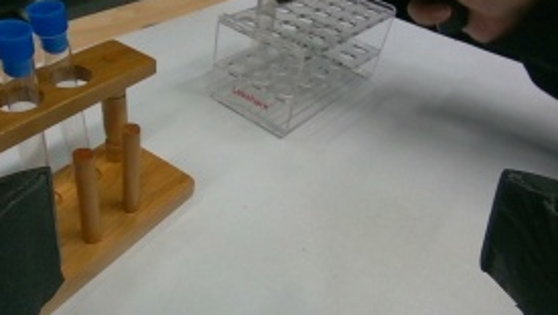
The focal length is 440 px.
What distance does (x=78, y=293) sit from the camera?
214mm

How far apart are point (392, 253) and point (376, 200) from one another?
1.82 inches

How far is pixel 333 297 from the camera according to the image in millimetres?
246

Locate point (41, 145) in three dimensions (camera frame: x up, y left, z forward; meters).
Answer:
(0.006, 0.118, 0.207)

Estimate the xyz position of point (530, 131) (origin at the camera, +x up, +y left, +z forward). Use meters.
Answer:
(0.024, -0.229, 0.431)

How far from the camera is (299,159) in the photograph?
33.6 centimetres

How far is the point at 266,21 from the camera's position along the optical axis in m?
0.342

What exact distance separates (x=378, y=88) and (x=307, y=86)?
3.44 inches

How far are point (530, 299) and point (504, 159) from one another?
33.5 centimetres

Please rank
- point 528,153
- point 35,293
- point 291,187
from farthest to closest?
point 528,153 → point 291,187 → point 35,293

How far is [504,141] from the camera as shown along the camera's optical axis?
40.8 cm

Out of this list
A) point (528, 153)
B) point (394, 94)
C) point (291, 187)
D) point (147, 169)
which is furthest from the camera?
point (394, 94)

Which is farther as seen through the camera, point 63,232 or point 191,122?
point 191,122

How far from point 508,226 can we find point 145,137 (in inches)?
10.97

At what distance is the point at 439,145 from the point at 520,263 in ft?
1.035

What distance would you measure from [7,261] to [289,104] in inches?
11.16

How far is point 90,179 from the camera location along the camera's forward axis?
7.72 inches

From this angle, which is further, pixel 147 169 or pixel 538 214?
pixel 147 169

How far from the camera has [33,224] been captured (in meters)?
0.075

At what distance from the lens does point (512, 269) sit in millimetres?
85

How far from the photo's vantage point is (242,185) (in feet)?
0.989

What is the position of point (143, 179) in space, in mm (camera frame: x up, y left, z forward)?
(-14, 85, 266)

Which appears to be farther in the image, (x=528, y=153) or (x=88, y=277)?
(x=528, y=153)
